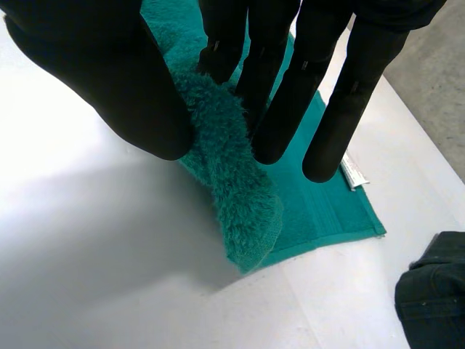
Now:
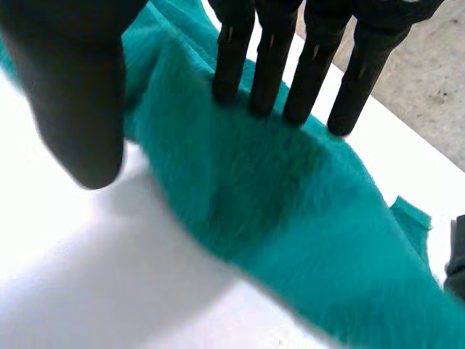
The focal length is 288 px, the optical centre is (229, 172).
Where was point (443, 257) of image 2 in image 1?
[413, 256]
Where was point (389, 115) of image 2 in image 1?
[419, 131]
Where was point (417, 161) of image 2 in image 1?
[428, 178]
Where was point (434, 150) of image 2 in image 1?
[454, 173]
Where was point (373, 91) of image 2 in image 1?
[411, 105]
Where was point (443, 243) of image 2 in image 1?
[419, 248]
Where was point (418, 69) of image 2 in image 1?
[461, 93]
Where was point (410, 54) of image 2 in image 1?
[457, 76]
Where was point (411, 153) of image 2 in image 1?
[425, 170]
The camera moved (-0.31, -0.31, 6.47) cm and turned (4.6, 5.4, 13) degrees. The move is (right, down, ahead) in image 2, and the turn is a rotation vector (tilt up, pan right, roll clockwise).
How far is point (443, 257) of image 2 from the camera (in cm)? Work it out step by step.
In image 1: (413, 256)
Lens distortion: small
Corrected for the turn = (413, 256) rotated by (-4.6, -5.4, -13) degrees = (396, 236)
Parallax in x = 396 - 443 = -47 px
Pixels from centre = 396 - 229 = 167 px
Depth = (focal length * move right - pixels from centre * move ahead) / parallax = (288 * (-0.31) - 167 * 6.47) / (-47) = (-89.28 - 1080.49) / (-47) = -1169.77 / (-47) = 24.9 cm
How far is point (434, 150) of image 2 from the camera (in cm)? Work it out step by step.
In image 1: (454, 173)
Lens distortion: small
Corrected for the turn = (454, 173) rotated by (-4.6, -5.4, -13) degrees = (410, 151)
Parallax in x = 410 - 434 = -24 px
Pixels from centre = 410 - 229 = 181 px
Depth = (focal length * move right - pixels from centre * move ahead) / parallax = (288 * (-0.31) - 181 * 6.47) / (-24) = (-89.28 - 1171.07) / (-24) = -1260.35 / (-24) = 52.5 cm
